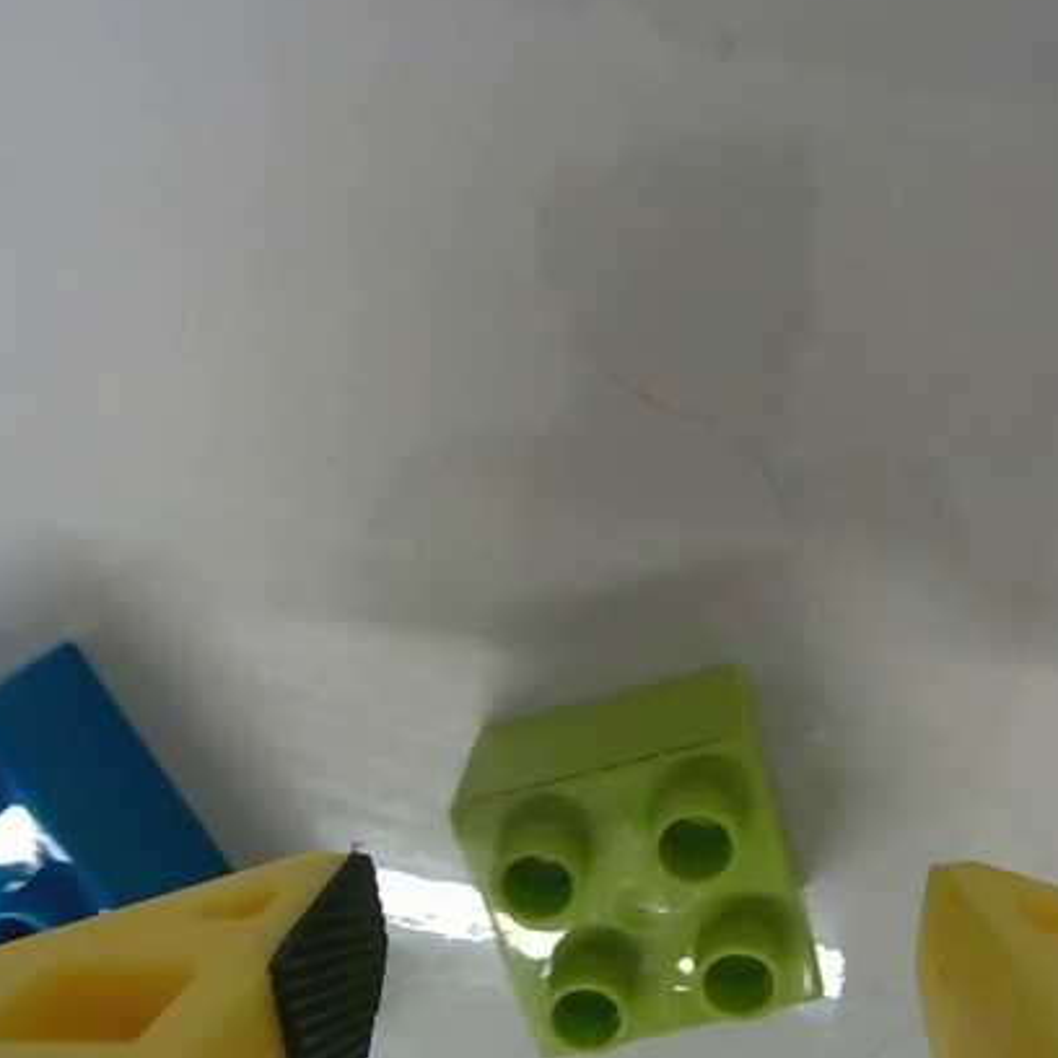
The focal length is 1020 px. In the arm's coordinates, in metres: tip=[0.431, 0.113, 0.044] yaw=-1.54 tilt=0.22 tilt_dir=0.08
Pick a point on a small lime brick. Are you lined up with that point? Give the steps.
Small lime brick: pixel (618, 825)
Where the gripper would land: (647, 862)
Gap right in the picture ≈ -0.003 m
Gap up in the picture ≈ 0.004 m
Picture right, in the arm's axes = (cos(yaw), sin(yaw)) = (cos(-1.54), sin(-1.54)) = (0.031, -1.000)
Picture up, in the arm's axes = (-sin(yaw), cos(yaw)) = (1.000, 0.031)
Move = gap right · picture right + gap up · picture up = -0.003 · (0.031, -1.000) + 0.004 · (1.000, 0.031) = (0.004, 0.003) m
New position = tip + move = (0.431, 0.113) + (0.004, 0.003) = (0.435, 0.116) m
Length of the move = √(0.004² + 0.003²) = 0.005 m
Lined up (within 0.02 m)? 0.005 < 0.02, so yes
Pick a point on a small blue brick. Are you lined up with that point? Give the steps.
Small blue brick: pixel (19, 818)
Where the gripper would land: (647, 862)
Gap right in the picture ≈ -0.065 m
Gap up in the picture ≈ 0.002 m
Picture right, in the arm's axes = (cos(yaw), sin(yaw)) = (cos(-1.54), sin(-1.54)) = (0.031, -1.000)
Picture up, in the arm's axes = (-sin(yaw), cos(yaw)) = (1.000, 0.031)
Move = gap right · picture right + gap up · picture up = -0.065 · (0.031, -1.000) + 0.002 · (1.000, 0.031) = (0.000, 0.065) m
New position = tip + move = (0.431, 0.113) + (0.000, 0.065) = (0.431, 0.178) m
Length of the move = √(0.000² + 0.065²) = 0.065 m
Lined up (within 0.02 m)? 0.065 ≥ 0.02, so no
